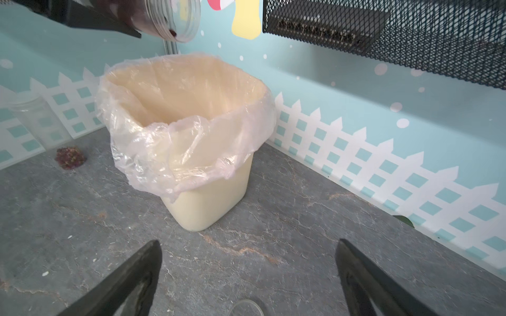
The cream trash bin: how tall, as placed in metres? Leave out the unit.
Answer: 0.274
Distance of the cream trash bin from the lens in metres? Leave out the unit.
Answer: 0.182
